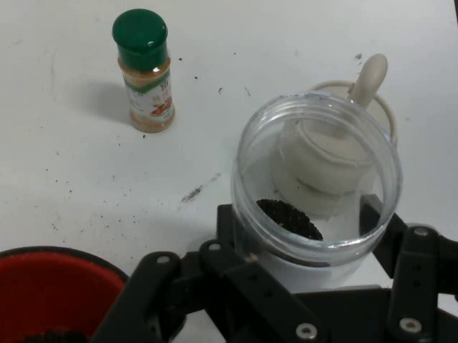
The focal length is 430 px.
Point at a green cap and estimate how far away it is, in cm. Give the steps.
Position in the image: (139, 28)
Edge pixels: (114, 40), (165, 40)
Size in the image = 165 - 114 = 51 px
Physical size ≈ 3.3 cm
Depth = focal length × physical size / size in the image = 430 × 3.3 / 51 = 27.8 cm
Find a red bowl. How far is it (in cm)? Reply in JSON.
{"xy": [56, 289], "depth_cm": 26.5}
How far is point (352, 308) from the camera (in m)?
0.111
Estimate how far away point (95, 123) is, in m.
0.369
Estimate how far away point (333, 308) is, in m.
0.112
